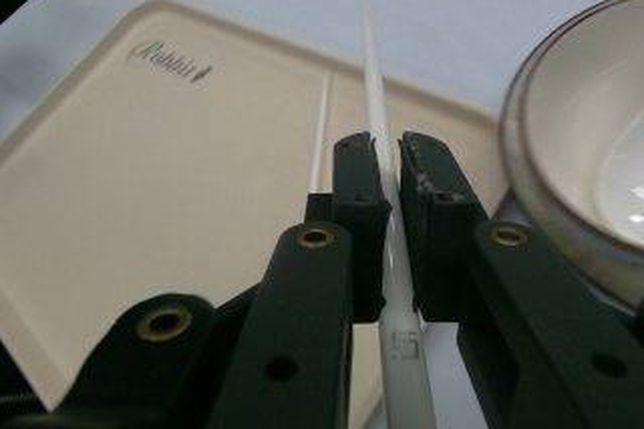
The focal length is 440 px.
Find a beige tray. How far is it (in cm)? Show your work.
Location: (131, 202)
Edges: (5, 339), (292, 45)
Apparent size = √((292 - 5)² + (339 - 45)²) = 411 px
Real size ≈ 27.0 cm
Depth = focal length · real size / apparent size = 440 · 27.0 / 411 = 28.9 cm
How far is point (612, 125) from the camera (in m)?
0.19
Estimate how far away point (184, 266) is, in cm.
26.6
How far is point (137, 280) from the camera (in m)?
0.27
